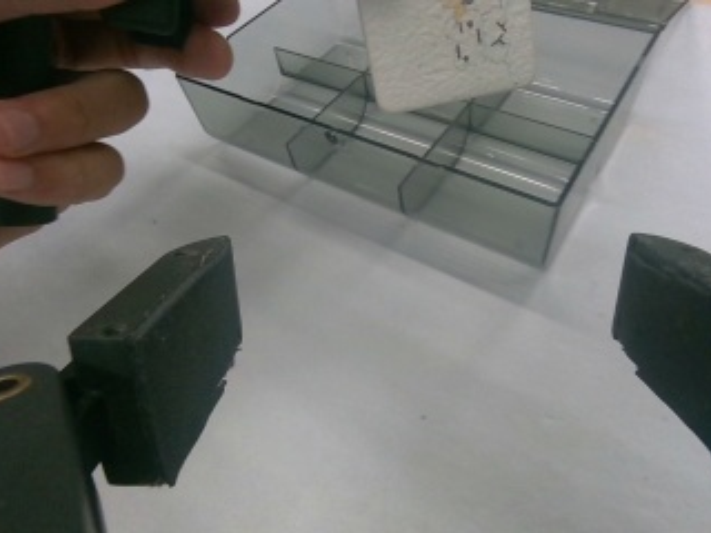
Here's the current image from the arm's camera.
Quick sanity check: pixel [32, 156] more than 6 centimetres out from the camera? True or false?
true
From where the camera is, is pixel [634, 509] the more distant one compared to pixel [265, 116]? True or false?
false
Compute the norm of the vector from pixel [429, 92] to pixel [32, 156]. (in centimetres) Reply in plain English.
Straight line: 11.5 centimetres.
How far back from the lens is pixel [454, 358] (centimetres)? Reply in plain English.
I'd say 17.0 centimetres.
